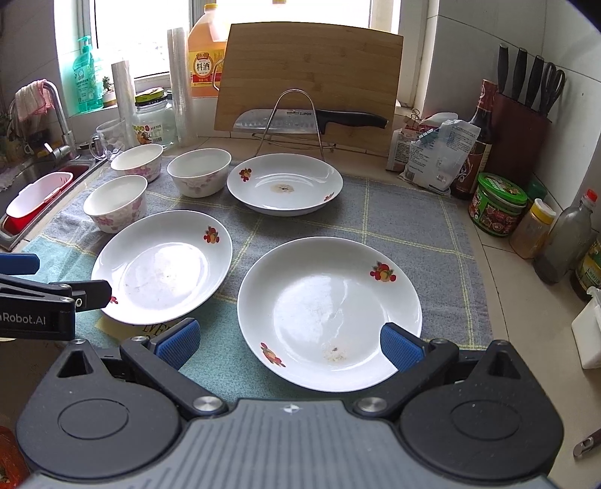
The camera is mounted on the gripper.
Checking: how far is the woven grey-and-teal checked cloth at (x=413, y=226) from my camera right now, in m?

0.396 m

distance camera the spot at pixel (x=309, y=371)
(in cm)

22.7 cm

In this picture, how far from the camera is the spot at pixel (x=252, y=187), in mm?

446 mm

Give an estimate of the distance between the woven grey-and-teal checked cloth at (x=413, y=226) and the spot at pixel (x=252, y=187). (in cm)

26.3 cm

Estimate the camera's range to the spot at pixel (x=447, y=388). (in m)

0.054 m

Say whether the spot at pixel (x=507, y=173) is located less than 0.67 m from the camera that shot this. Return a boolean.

true

